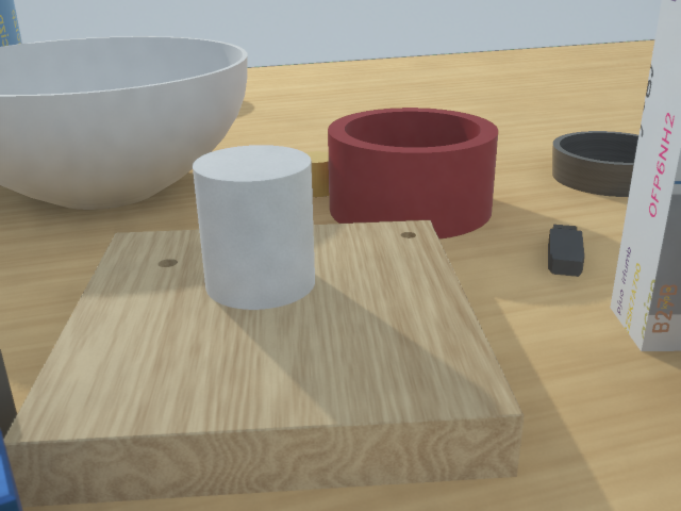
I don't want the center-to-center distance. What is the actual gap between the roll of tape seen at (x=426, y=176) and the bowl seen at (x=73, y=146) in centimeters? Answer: 6
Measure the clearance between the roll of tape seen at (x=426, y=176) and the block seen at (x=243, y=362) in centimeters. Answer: 3
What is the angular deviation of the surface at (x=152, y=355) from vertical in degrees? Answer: 90
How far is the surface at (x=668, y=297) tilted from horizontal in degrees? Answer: 90
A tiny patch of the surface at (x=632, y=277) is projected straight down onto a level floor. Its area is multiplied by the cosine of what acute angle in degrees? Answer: 90
